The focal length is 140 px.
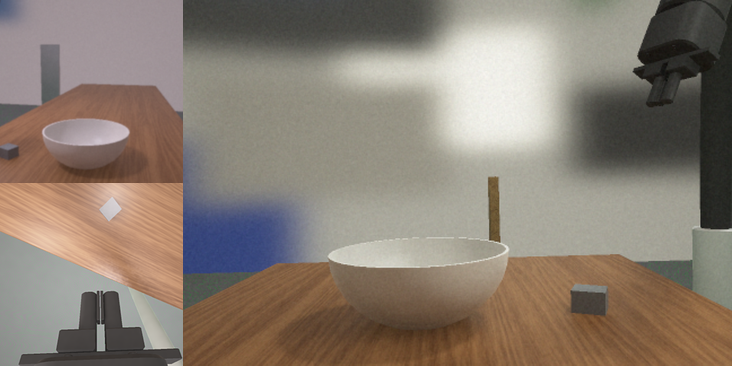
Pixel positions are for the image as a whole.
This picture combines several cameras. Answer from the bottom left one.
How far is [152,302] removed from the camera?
4.346 ft

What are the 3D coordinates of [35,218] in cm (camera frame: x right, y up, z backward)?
(-12.0, 12.2, -31.6)

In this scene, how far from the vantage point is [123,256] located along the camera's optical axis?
0.33 meters

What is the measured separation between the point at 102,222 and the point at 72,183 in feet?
0.31

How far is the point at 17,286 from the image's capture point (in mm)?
1362

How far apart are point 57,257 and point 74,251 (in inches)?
36.95

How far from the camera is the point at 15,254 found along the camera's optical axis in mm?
1252

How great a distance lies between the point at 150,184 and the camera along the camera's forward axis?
0.901 feet

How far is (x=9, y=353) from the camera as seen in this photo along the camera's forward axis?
1678 mm

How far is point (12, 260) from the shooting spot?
1.27m

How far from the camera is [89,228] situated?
31.4cm

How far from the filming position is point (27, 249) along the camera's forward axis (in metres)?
1.23

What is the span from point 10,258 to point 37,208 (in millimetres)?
1121

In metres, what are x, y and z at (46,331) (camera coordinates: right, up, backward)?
(-0.480, -0.603, -1.529)

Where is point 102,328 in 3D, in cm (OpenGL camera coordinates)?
(12.1, -57.0, -147.1)
